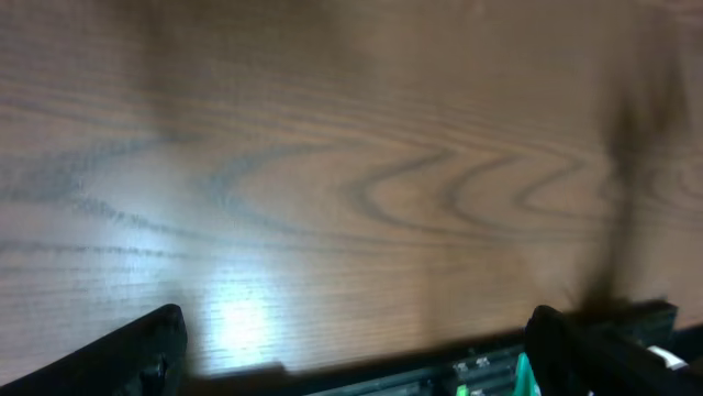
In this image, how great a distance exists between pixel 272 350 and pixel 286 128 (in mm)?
183

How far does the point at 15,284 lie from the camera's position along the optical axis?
0.216 m

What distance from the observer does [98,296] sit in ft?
0.775

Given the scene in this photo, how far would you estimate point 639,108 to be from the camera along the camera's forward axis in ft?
1.431

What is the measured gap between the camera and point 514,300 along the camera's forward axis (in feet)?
1.348

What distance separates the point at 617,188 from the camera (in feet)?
1.479

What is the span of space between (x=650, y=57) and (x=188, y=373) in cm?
59.0

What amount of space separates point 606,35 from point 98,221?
1.661 feet

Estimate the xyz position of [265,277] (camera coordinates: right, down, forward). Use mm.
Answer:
(-70, 62, 282)

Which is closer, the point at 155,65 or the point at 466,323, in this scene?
the point at 155,65

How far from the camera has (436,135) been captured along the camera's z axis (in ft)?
1.050

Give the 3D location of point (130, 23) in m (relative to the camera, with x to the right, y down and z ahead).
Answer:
(-0.135, -0.106, 0.213)

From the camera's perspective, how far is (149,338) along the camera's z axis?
8.1 cm

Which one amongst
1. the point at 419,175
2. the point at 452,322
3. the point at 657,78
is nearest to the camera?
the point at 419,175

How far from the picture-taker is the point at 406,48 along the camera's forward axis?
0.291m

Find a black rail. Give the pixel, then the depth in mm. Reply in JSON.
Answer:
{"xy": [461, 369], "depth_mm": 370}

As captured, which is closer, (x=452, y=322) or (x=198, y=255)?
(x=198, y=255)
